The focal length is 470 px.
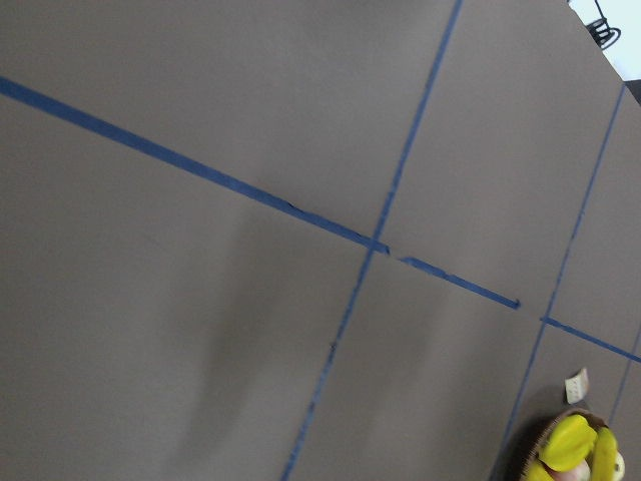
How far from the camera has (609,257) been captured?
811 mm

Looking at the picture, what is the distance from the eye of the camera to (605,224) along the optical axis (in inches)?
30.82

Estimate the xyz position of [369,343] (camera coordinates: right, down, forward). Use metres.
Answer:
(0.051, 0.106, 0.494)

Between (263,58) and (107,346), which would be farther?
(263,58)

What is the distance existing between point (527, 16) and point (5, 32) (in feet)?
1.797

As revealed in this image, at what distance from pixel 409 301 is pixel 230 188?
250 mm

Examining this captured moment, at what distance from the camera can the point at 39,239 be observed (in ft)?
0.988

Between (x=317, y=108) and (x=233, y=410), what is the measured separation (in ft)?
0.902

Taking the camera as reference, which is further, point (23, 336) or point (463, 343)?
point (463, 343)

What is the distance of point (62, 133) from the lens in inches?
11.78

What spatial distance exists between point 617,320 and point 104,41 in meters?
0.947

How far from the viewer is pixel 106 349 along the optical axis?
33.7cm

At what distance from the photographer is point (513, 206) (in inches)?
24.12

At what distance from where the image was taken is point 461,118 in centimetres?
52.3

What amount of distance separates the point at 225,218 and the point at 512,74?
0.408 metres

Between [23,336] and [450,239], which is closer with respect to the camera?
[23,336]

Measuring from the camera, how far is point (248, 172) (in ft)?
1.250

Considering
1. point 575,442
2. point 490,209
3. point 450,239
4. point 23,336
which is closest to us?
point 23,336

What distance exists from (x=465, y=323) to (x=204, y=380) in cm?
34.6

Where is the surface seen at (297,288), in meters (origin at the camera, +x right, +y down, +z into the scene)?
(-0.021, 0.041, 0.428)

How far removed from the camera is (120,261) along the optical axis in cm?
33.3

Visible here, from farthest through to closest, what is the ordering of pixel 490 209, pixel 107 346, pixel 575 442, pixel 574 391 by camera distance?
pixel 574 391 → pixel 575 442 → pixel 490 209 → pixel 107 346

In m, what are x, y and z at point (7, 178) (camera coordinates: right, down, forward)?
(-0.193, -0.040, 0.286)
